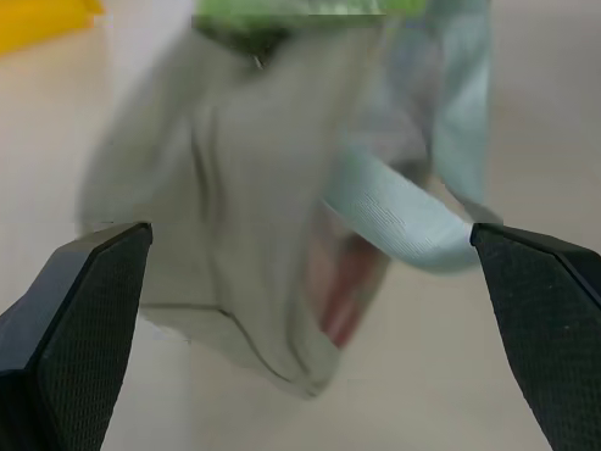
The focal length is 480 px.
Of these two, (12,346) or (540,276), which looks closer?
(12,346)

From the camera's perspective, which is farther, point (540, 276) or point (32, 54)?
point (32, 54)

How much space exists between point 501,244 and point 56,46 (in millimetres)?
404

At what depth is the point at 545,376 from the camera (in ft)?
0.263

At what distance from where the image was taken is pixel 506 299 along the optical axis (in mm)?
94

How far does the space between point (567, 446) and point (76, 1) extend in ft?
1.348

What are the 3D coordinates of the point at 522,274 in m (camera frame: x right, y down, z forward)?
(0.039, 0.009, 0.088)

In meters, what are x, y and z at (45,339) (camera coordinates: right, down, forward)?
(-0.032, 0.015, 0.059)

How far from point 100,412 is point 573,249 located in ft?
0.261

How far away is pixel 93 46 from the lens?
0.377 metres

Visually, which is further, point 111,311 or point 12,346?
point 111,311

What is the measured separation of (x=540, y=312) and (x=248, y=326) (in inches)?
3.90

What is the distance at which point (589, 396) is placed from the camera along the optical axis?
70mm

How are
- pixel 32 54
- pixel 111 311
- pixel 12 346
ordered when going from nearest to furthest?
pixel 12 346
pixel 111 311
pixel 32 54

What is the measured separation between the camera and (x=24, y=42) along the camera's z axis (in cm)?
37.0

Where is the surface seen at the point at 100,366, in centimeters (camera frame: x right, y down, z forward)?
(-3.1, 2.2, 7.3)

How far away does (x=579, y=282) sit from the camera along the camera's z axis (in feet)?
0.240

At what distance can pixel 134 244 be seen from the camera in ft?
0.306

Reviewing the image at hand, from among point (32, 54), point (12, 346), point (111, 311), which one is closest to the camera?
point (12, 346)

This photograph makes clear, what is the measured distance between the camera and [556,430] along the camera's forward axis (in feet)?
0.254

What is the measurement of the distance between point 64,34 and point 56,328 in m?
0.398

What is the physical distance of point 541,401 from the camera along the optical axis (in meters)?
0.081
